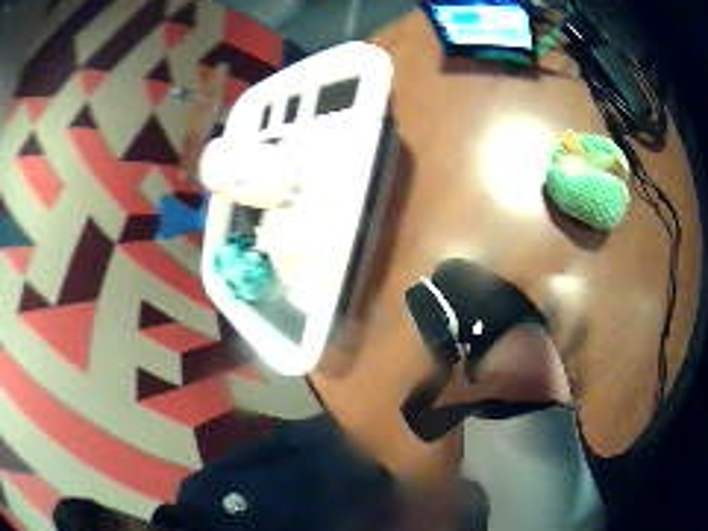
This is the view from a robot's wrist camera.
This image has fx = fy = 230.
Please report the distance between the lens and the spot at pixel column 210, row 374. The camera is 1.191 metres from the spot at pixel column 210, row 374.
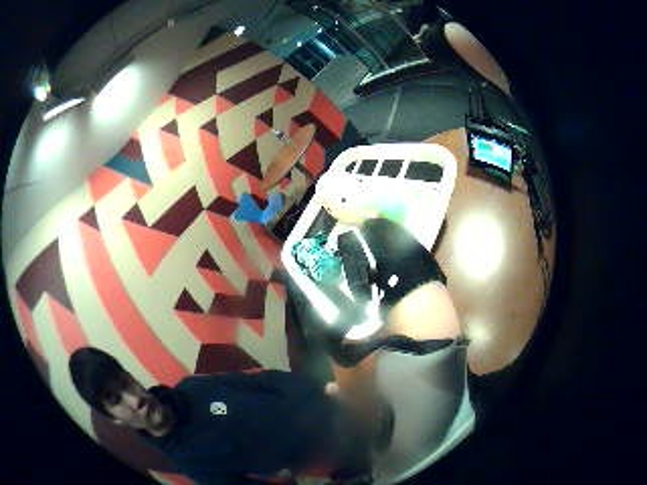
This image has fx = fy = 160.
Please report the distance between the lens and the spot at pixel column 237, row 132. The camera is 1.859 metres from the spot at pixel column 237, row 132.
